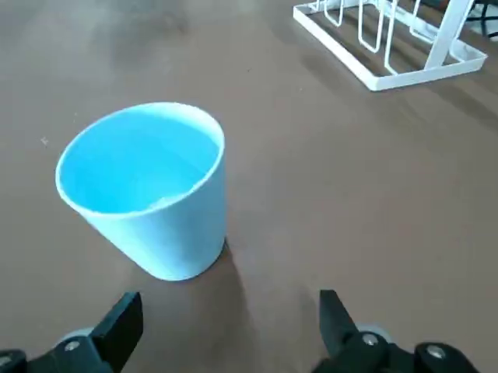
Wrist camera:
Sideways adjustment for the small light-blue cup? 5.8 cm to the left
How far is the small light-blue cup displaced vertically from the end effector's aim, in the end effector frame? 4.5 cm up
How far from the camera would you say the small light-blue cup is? Approx. 19.7 cm
